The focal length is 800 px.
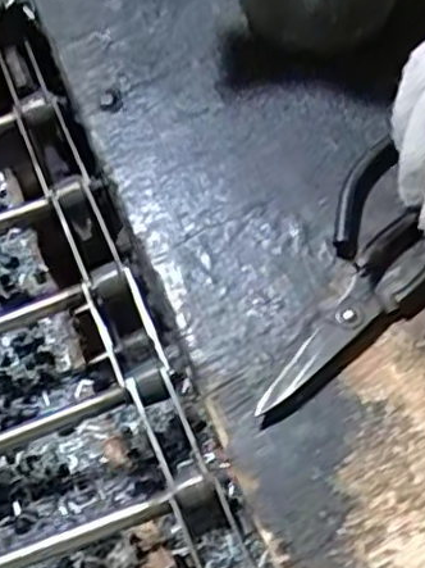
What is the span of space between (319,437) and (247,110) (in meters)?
0.190

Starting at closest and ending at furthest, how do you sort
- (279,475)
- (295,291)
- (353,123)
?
(279,475)
(295,291)
(353,123)

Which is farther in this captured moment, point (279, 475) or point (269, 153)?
point (269, 153)

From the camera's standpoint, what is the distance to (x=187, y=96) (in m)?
0.465

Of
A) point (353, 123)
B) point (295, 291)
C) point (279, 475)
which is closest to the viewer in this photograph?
point (279, 475)

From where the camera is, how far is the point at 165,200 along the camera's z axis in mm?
436

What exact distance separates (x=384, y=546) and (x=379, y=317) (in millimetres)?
110

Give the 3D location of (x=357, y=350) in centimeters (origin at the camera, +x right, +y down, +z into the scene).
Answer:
(7.1, 3.3, 38.6)

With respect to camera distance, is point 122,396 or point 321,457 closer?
point 321,457

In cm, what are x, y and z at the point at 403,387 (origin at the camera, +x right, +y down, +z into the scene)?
(9.2, 5.0, 37.8)

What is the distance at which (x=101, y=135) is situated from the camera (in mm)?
457

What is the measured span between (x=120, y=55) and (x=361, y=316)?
21.1 centimetres

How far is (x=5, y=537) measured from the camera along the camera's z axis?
452 millimetres

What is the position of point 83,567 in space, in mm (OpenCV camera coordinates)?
(-74, 164, 452)

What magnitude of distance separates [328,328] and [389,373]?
37 mm

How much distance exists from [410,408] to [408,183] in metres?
0.110

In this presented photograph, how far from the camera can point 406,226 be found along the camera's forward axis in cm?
40.8

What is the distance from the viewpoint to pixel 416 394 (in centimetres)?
37.6

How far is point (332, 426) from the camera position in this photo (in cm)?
37.3

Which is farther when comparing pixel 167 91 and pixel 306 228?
pixel 167 91

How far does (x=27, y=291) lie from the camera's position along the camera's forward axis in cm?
54.3

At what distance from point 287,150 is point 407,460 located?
0.180 m

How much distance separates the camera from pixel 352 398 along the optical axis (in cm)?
37.9
